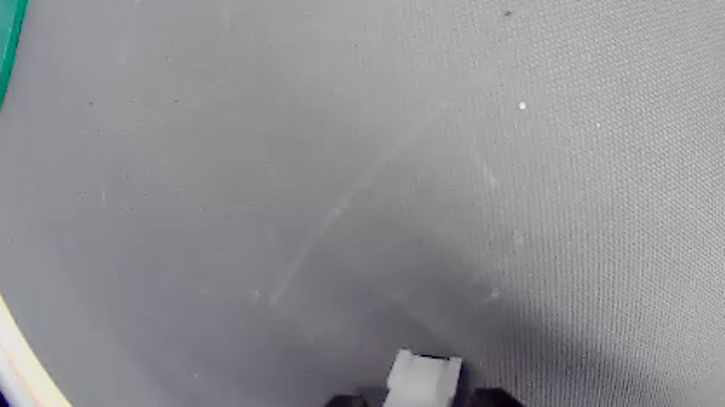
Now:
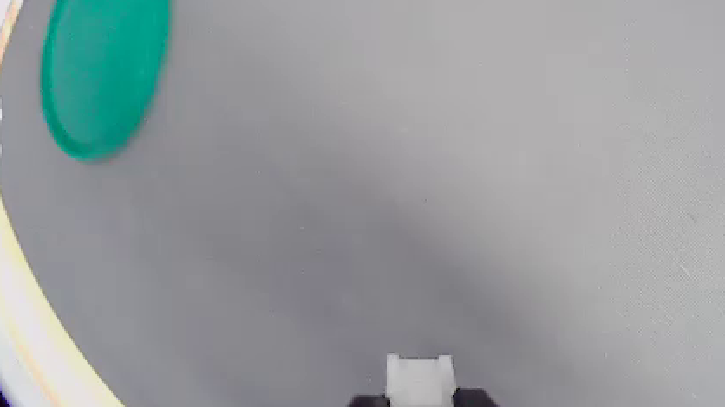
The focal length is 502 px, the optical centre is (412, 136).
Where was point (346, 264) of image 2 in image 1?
[104, 163]
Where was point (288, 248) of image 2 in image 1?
[73, 157]
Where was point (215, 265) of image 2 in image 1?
[43, 191]
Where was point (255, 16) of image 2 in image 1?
out of view
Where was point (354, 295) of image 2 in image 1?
[114, 199]
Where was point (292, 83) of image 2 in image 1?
[77, 1]
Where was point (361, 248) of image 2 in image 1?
[111, 142]
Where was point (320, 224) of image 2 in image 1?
[87, 124]
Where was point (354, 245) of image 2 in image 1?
[107, 139]
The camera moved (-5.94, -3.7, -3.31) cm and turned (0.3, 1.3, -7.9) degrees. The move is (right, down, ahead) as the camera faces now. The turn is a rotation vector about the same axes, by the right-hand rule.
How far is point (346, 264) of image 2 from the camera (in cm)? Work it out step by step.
In image 1: (104, 163)
Lens distortion: too large to triangulate
Estimated depth ≈ 12.6 cm
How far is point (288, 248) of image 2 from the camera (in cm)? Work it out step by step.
In image 1: (73, 157)
Lens distortion: too large to triangulate
Estimated depth ≈ 12.8 cm
